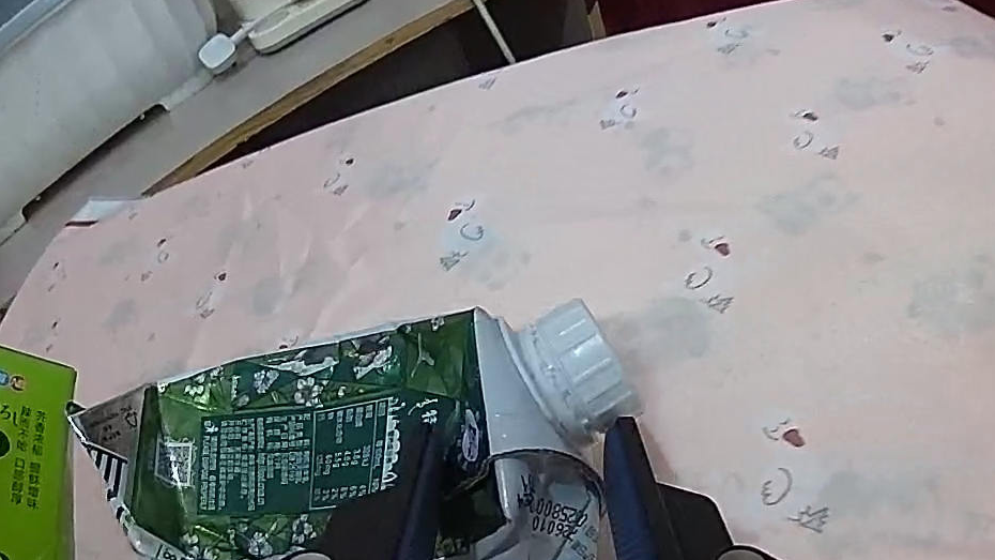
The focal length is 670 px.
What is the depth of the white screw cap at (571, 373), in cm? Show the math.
Physical size ≈ 1.6 cm
Edge pixels: (536, 394), (612, 350)
Size in the image = √((612 - 536)² + (394 - 350)²) = 88 px
Depth = focal length × physical size / size in the image = 670 × 1.6 / 88 = 12.2 cm
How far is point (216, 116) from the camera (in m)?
0.537
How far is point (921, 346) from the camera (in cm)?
17.0
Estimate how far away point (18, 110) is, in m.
0.483
